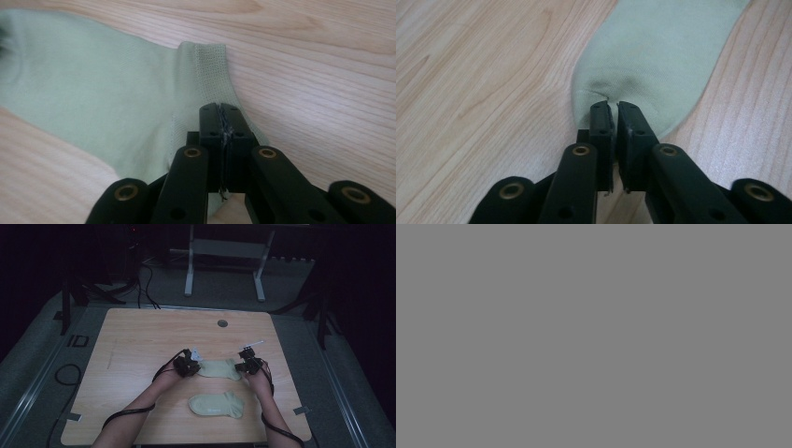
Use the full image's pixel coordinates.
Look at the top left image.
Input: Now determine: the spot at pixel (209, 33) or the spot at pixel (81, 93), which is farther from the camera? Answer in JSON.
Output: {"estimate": "spot at pixel (209, 33)"}
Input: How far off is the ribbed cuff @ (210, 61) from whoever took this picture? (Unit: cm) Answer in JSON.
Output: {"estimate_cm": 10.1}
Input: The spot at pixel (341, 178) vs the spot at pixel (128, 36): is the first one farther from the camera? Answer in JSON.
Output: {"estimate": false}
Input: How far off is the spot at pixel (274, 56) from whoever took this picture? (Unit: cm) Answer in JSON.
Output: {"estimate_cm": 12.2}
